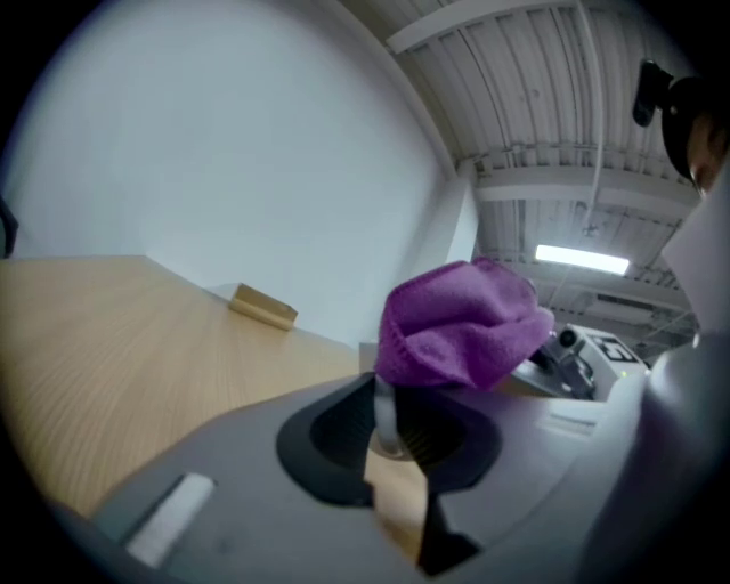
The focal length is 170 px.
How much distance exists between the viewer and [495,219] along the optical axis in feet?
6.730

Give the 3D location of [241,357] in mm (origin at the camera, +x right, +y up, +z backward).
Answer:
(-255, -131, -268)

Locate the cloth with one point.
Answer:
(456, 326)

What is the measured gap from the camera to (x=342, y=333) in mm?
953

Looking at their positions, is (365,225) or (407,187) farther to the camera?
(407,187)

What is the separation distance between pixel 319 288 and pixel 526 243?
296.1cm

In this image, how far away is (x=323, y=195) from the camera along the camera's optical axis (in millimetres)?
749

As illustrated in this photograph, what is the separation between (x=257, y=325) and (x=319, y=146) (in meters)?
0.844

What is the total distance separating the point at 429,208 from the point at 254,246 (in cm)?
131.9

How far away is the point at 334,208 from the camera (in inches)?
31.58

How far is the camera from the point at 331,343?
30.81 inches

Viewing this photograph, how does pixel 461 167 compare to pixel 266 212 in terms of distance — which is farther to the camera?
pixel 461 167

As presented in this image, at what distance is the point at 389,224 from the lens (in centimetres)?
107.1

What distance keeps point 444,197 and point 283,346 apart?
1.686 m

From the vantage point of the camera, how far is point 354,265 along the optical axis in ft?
3.085

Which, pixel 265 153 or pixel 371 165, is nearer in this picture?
pixel 265 153

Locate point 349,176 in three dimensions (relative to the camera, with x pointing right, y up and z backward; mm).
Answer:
(-133, 607, -819)

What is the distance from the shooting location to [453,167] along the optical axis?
4.418ft
